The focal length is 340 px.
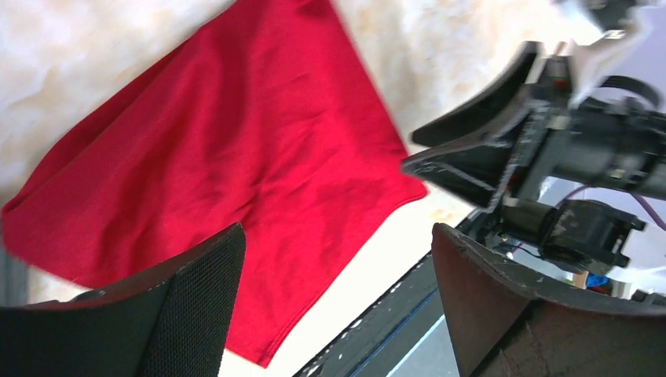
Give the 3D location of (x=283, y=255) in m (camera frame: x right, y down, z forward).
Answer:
(-0.047, 0.057, 0.287)

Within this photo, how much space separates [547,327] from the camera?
0.219ft

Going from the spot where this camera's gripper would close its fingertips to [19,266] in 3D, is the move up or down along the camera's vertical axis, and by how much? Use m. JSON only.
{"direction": "down", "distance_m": 0.019}

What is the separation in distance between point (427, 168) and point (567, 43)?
1.297 feet

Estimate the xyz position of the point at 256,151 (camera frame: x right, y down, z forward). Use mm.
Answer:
(-59, -27, 244)

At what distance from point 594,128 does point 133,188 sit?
293mm

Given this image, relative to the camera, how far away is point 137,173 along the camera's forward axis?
0.20 metres

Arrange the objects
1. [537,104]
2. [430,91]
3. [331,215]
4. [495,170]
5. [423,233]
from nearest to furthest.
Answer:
[537,104] → [495,170] → [331,215] → [430,91] → [423,233]

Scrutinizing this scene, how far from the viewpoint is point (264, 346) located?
301mm

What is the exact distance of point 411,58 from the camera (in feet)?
1.04

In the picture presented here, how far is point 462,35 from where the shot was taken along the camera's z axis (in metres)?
0.35

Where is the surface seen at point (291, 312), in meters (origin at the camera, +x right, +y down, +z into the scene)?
(-0.043, 0.113, 0.311)

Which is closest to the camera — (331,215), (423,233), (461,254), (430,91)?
(461,254)

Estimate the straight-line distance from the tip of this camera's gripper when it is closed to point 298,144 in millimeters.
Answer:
131

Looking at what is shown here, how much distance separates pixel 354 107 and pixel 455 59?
144 mm

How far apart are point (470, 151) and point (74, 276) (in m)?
0.27

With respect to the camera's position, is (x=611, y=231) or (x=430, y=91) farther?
(x=611, y=231)

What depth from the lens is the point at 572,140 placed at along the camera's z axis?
0.22 meters

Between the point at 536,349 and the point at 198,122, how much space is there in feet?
0.69

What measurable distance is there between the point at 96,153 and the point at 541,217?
48.1 centimetres

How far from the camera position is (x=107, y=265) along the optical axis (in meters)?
0.20

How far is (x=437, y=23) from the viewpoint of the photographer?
32.3 centimetres

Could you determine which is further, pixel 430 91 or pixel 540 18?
pixel 540 18

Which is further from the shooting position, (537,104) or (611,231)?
(611,231)

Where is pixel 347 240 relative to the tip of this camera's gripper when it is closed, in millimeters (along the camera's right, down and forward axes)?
(9, 31, 179)

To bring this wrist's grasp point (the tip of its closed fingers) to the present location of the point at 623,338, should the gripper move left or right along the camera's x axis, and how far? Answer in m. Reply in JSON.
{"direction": "right", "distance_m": 0.042}

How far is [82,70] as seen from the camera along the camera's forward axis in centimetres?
17.5
